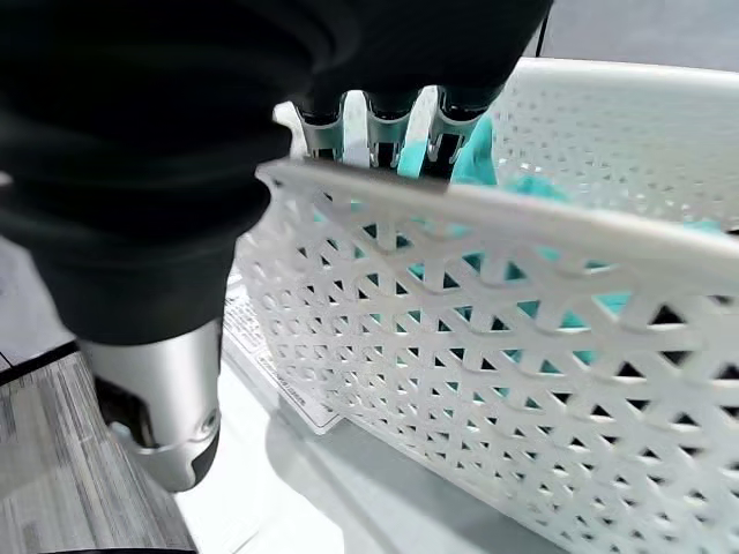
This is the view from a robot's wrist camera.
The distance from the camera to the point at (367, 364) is 0.152 m.
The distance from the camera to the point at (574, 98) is 0.266 m.
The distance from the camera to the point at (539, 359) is 0.105 m.
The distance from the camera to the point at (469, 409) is 0.129 m.
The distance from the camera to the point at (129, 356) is 0.066 m.
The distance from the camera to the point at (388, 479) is 0.152 m.
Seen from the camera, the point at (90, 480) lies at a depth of 0.906 m.
